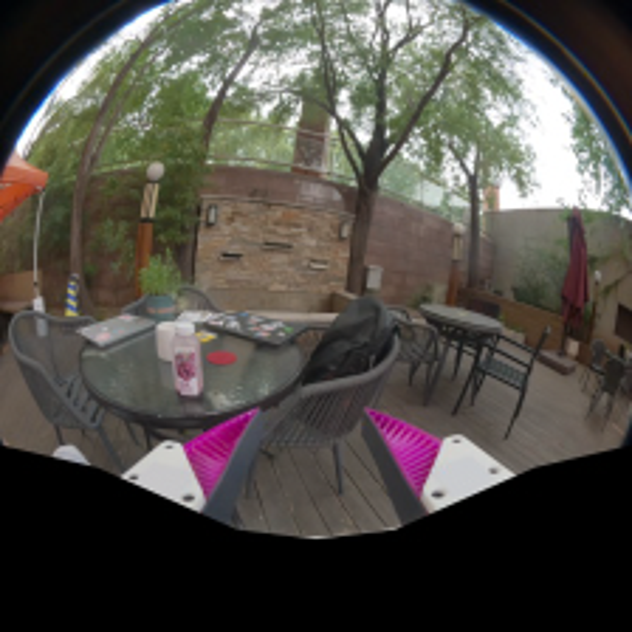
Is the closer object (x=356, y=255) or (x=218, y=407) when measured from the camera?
(x=218, y=407)

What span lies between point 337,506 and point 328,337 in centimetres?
77.9

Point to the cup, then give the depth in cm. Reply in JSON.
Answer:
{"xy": [165, 342], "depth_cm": 57.1}

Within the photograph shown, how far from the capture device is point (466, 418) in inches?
61.21

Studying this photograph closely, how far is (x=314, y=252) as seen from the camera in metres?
3.939

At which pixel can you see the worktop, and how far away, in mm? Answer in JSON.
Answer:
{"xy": [128, 376], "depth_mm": 448}

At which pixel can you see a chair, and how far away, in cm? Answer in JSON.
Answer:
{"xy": [334, 382], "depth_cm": 68.4}

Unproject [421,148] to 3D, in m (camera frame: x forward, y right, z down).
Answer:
(3.894, 2.169, -3.461)

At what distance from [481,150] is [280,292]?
5.987 metres

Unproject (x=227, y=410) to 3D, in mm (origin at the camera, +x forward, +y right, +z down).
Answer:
(437, -178, 189)

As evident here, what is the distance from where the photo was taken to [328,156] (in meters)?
3.661

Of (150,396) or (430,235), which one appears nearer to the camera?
(150,396)

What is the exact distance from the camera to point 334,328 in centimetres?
94.5

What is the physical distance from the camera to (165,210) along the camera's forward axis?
7.831ft

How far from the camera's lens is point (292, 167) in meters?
3.525

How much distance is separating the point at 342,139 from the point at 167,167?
9.295 ft

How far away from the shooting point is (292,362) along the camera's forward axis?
2.301 ft

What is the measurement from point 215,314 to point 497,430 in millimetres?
2100

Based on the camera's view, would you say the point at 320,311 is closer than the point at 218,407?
No

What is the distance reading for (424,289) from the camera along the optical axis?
5.122 metres
